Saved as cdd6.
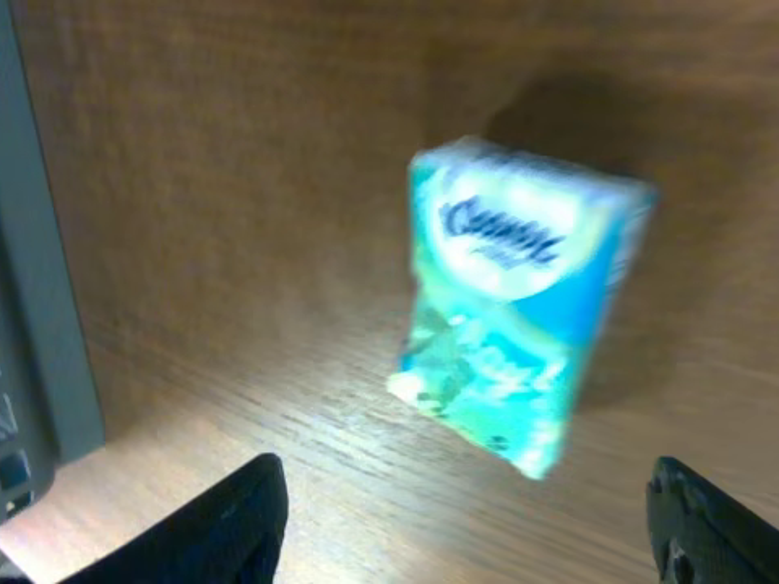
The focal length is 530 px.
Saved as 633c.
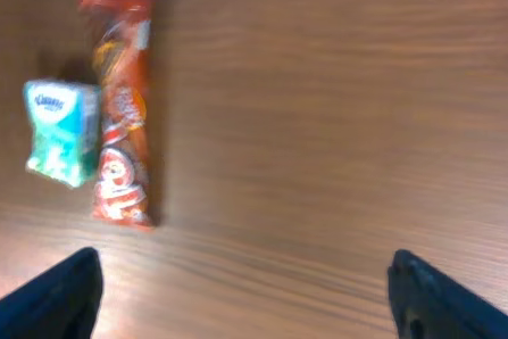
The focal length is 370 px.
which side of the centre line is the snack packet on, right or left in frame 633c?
left
